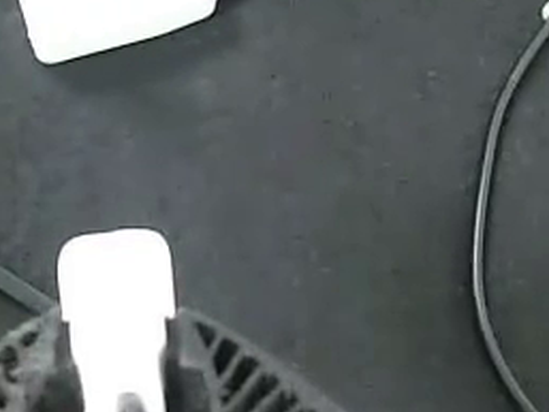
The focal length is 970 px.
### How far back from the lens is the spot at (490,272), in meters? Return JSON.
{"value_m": 0.243}

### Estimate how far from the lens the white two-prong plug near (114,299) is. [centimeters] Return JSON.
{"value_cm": 13.0}

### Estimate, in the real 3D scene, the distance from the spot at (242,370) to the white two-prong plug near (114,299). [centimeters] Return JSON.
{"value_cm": 2.1}

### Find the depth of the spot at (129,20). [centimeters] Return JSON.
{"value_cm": 24.3}

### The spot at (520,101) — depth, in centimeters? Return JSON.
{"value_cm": 25.9}

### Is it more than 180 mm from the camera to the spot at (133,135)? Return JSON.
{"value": true}

